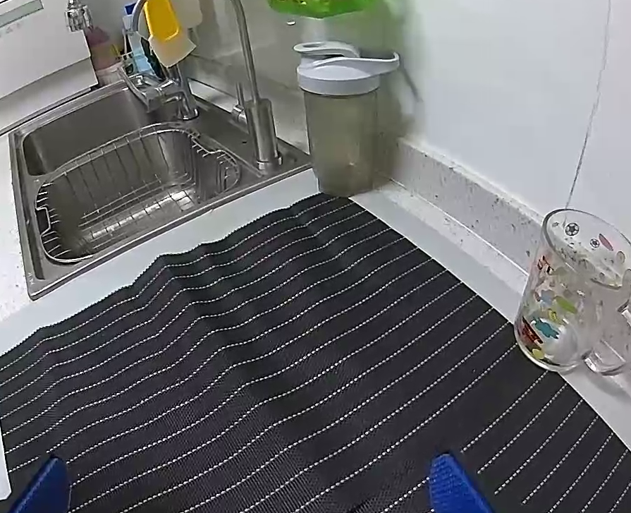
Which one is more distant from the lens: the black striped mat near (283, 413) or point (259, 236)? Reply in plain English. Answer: Of the black striped mat near (283, 413) and point (259, 236), the more distant from the viewpoint is point (259, 236).
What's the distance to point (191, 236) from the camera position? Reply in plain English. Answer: Relative to the camera, point (191, 236) sits at a depth of 47.1 centimeters.
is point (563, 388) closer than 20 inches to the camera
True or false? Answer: true
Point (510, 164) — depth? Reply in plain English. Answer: Relative to the camera, point (510, 164) sits at a depth of 38.7 centimeters.
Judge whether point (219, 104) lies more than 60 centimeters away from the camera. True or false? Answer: true
